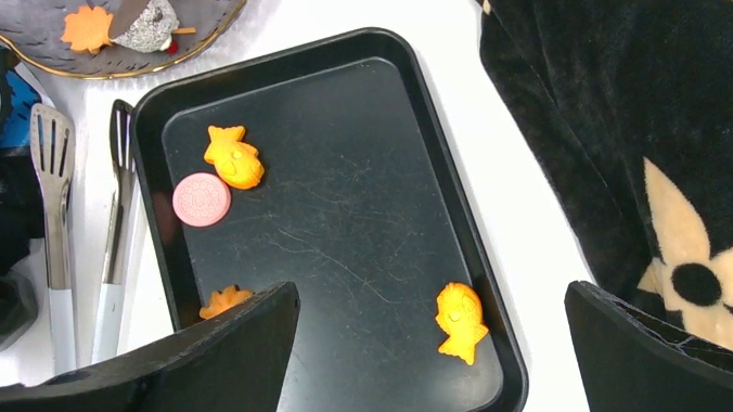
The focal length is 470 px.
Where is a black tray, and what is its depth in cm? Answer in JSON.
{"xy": [352, 224], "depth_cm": 38.8}
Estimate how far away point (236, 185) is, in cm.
38.1
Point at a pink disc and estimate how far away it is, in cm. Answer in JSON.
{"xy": [203, 192], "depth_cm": 38.2}
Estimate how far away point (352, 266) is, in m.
0.382
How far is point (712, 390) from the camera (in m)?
0.071
